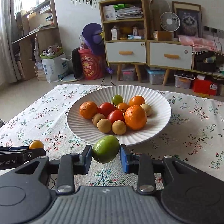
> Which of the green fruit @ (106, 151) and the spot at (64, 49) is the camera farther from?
The spot at (64, 49).
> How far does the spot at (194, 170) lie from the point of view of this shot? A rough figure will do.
About 65 mm.
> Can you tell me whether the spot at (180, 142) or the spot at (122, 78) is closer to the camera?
The spot at (180, 142).
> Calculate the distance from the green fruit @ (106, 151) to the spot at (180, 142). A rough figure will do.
About 173 mm.
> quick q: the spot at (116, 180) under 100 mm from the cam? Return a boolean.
False
